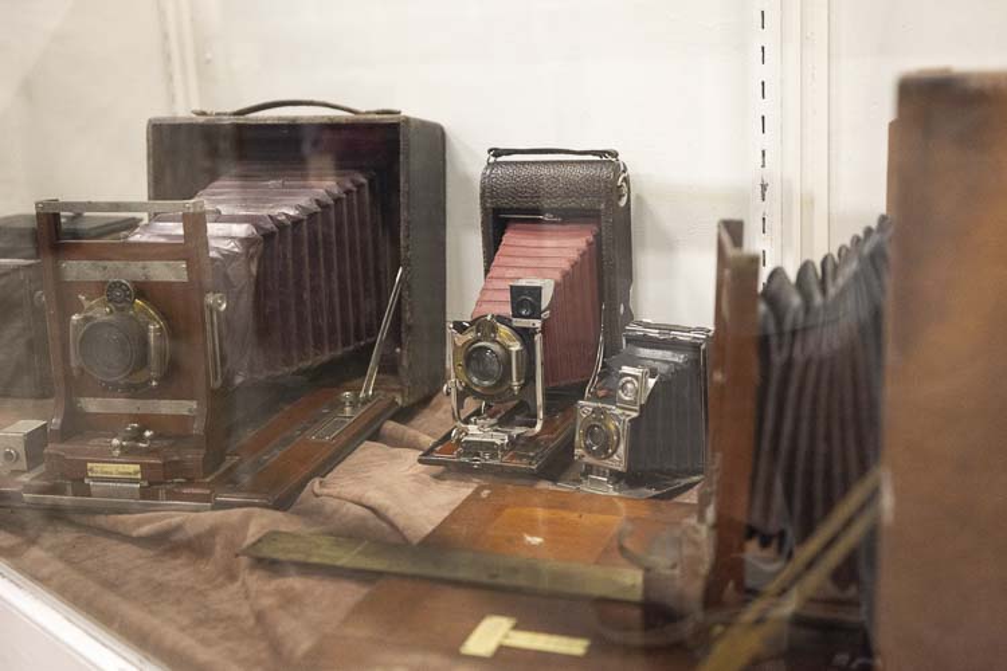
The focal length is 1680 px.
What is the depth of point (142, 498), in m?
1.188
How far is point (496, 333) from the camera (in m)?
1.213
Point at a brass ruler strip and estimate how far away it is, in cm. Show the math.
Position in the image: (454, 566)
Edge pixels: (245, 548), (642, 588)
Apparent size = √((642 − 245)² + (588 − 548)²) = 399 px
Real size ≈ 22.8 cm
Distance from the camera = focal length × real size ÷ apparent size = 1680 × 22.8 ÷ 399 = 96.0 cm
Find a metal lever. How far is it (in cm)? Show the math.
Position in the image: (380, 340)
Edge pixels: (363, 400), (400, 266)
Apparent size = √((400 − 363)² + (400 − 266)²) = 139 px
Real size ≈ 11.5 cm
Distance from the camera = focal length × real size ÷ apparent size = 1680 × 11.5 ÷ 139 = 139.0 cm
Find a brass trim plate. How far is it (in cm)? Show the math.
Position in the image: (124, 270)
Edge pixels: (59, 270), (188, 271)
Apparent size = √((188 − 59)² + (271 − 270)²) = 129 px
Real size ≈ 9.2 cm
Distance from the camera = focal length × real size ÷ apparent size = 1680 × 9.2 ÷ 129 = 119.8 cm
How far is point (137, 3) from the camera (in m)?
1.292
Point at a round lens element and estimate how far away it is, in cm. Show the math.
Position in the image: (113, 348)
Edge pixels: (81, 364), (142, 333)
Apparent size = √((142 − 81)² + (364 − 333)²) = 68 px
Real size ≈ 4.9 cm
Distance from the camera = focal length × real size ÷ apparent size = 1680 × 4.9 ÷ 68 = 121.1 cm
